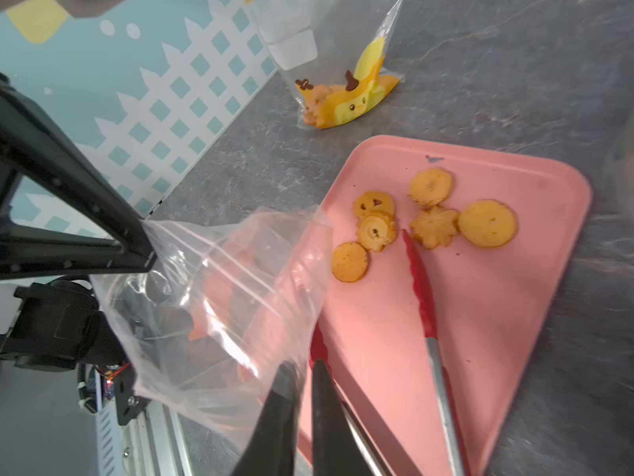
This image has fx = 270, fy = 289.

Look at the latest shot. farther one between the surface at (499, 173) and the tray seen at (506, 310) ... the surface at (499, 173)
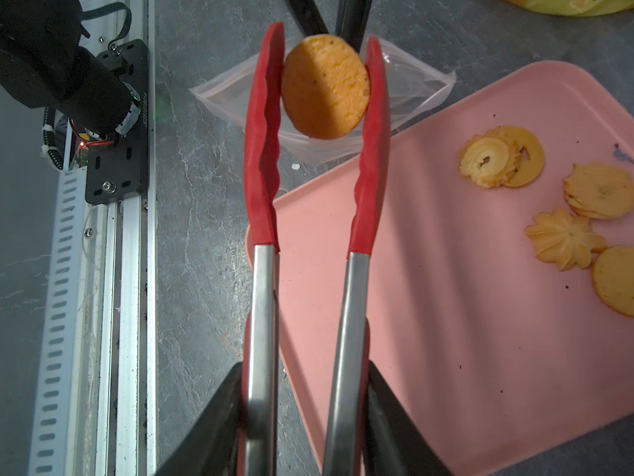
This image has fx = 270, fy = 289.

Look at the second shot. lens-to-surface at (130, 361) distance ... 9.4 inches
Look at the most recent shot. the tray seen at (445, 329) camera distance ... 7.9 inches
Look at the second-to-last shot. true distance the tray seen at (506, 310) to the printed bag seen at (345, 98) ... 11.3 inches
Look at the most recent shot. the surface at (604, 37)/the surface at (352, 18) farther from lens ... the surface at (604, 37)
